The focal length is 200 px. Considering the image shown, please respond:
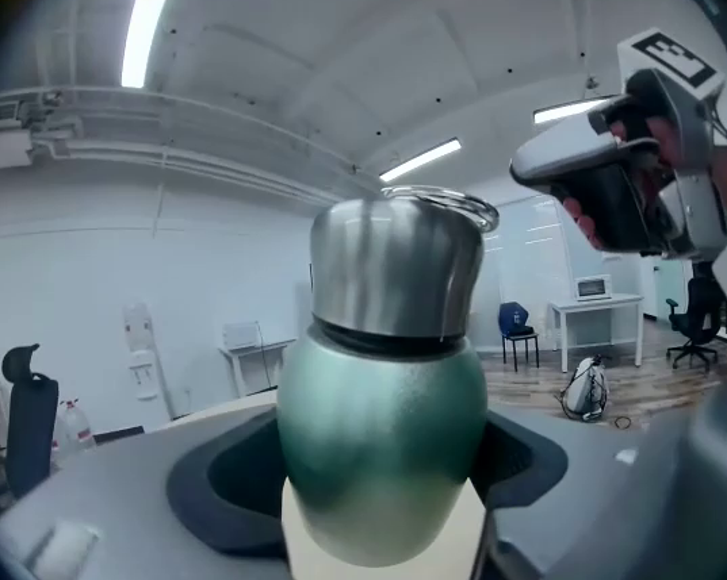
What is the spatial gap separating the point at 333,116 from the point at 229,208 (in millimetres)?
1938

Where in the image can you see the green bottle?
(383, 444)

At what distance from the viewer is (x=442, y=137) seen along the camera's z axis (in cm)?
283.6

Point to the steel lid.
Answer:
(391, 271)

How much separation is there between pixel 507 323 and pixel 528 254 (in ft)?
3.951

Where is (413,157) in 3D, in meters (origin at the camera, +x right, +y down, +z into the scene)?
(0.627, -1.747, 2.383)

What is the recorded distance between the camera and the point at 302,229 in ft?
10.462

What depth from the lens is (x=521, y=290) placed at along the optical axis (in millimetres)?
2635

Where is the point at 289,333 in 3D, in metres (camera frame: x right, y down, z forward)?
(-1.058, 0.604, 2.781)

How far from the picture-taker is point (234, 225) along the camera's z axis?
2391mm

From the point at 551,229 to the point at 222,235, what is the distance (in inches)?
178.94

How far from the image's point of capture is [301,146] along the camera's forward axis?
263.7 centimetres

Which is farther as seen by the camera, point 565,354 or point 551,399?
point 565,354

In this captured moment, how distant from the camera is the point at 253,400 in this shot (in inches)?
23.25

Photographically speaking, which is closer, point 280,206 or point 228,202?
point 228,202

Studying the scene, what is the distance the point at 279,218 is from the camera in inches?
114.05

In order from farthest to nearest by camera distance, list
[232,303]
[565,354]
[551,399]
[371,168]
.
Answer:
[371,168]
[232,303]
[565,354]
[551,399]

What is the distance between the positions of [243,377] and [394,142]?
12.827ft

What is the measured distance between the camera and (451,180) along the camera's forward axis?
3320mm
